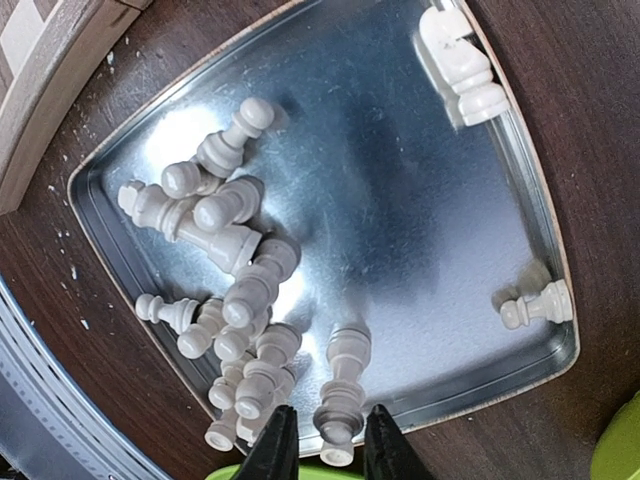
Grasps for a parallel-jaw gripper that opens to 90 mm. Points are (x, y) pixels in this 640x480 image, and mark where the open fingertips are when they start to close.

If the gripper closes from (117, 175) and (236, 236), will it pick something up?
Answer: No

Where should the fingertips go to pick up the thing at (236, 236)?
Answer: [[118, 164], [309, 297]]

